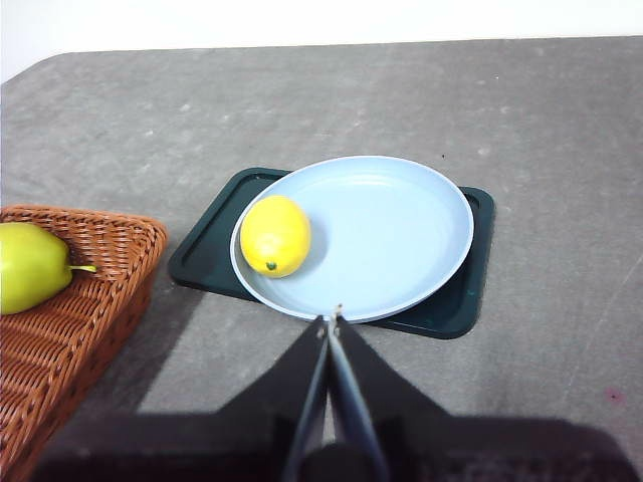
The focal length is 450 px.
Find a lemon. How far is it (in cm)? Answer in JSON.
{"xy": [274, 234], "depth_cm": 34.1}
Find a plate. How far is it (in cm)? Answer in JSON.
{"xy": [402, 226], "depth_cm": 39.0}
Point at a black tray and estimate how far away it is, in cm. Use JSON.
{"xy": [464, 301], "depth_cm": 33.1}
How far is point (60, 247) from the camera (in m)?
0.379
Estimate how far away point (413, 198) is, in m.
0.410
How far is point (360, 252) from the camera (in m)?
0.378
